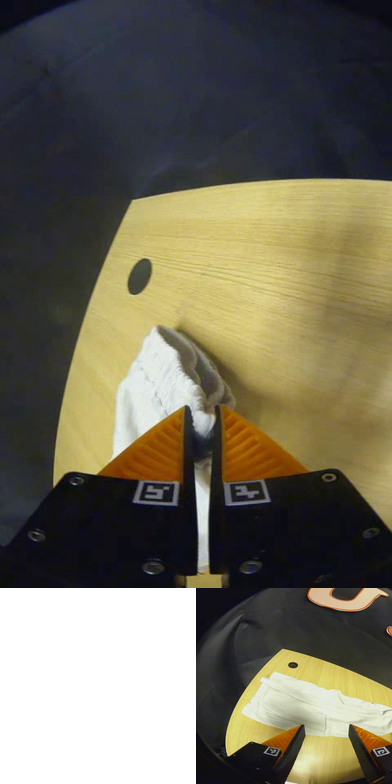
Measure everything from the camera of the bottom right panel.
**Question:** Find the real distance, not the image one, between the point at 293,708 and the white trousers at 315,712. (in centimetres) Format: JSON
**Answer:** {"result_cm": 9.0}

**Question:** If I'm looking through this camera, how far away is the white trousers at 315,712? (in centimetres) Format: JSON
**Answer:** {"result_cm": 35.4}

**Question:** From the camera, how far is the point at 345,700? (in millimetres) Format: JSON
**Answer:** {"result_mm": 395}

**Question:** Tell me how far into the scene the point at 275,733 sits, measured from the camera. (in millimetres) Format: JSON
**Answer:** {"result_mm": 290}

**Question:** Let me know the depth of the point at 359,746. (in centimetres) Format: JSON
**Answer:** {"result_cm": 6.4}

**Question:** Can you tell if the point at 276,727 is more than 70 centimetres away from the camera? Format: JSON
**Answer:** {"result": false}

